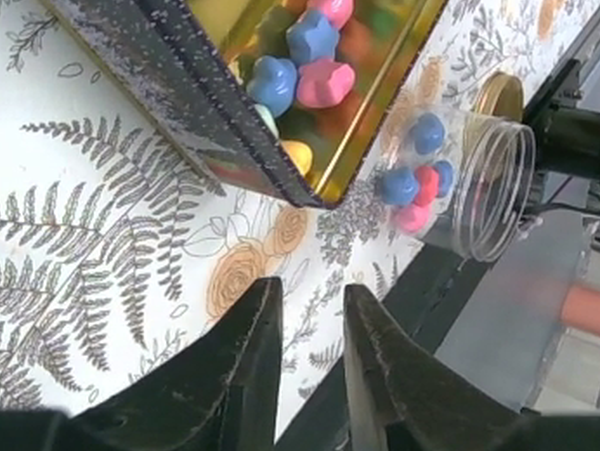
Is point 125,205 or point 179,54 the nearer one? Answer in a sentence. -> Of point 125,205 and point 179,54, the shallower in depth is point 179,54.
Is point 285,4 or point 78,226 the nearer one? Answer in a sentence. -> Of point 285,4 and point 78,226, the shallower in depth is point 78,226.
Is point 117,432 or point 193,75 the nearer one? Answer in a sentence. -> Of point 117,432 and point 193,75, the shallower in depth is point 117,432.
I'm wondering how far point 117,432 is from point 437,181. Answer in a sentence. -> The 3D distance between point 437,181 and point 117,432 comes to 333 millimeters.
